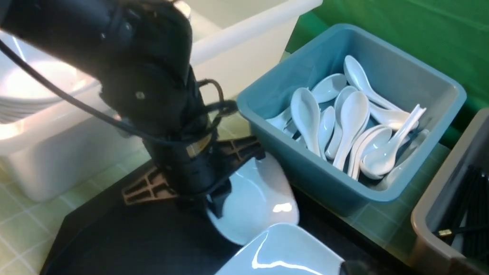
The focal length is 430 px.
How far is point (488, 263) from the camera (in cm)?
50.1
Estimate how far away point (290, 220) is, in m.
0.500
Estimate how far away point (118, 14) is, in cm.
27.6
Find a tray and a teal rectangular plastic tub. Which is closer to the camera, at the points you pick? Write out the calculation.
Tray: pixel (136, 255), depth ≈ 46.7 cm
Teal rectangular plastic tub: pixel (407, 81), depth ≈ 62.5 cm
Comparison: 46.7 < 62.5
Answer: tray
